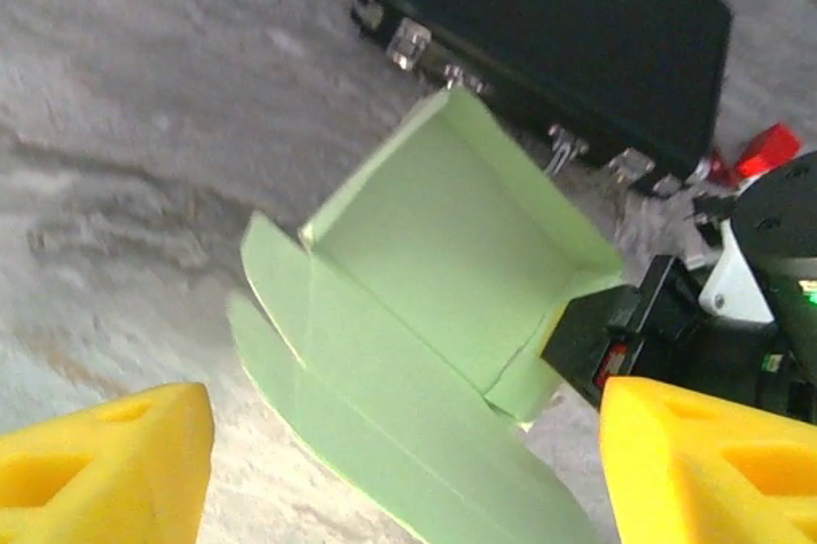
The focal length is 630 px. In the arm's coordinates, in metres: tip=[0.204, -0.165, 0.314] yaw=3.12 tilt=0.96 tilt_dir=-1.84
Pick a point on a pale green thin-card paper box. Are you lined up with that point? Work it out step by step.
Pale green thin-card paper box: at (435, 244)
Where the gripper would land, going straight down: (224, 477)
Error right in the picture ≈ 0.089 m
Error up in the picture ≈ 0.113 m
Picture right, in the arm's axes = (cos(yaw), sin(yaw)) = (cos(3.12), sin(3.12)) = (-1.000, 0.022)
Picture up, in the arm's axes = (-sin(yaw), cos(yaw)) = (-0.022, -1.000)
Move = error right × picture right + error up × picture up = 0.089 × (-1.000, 0.022) + 0.113 × (-0.022, -1.000) = (-0.091, -0.111) m
Target = tip + move = (0.204, -0.165) + (-0.091, -0.111) = (0.113, -0.276) m
Length of the move = √((-0.091)² + (-0.111)²) = 0.144 m
Lined up (within 0.02 m)? 0.144 ≥ 0.02, so no
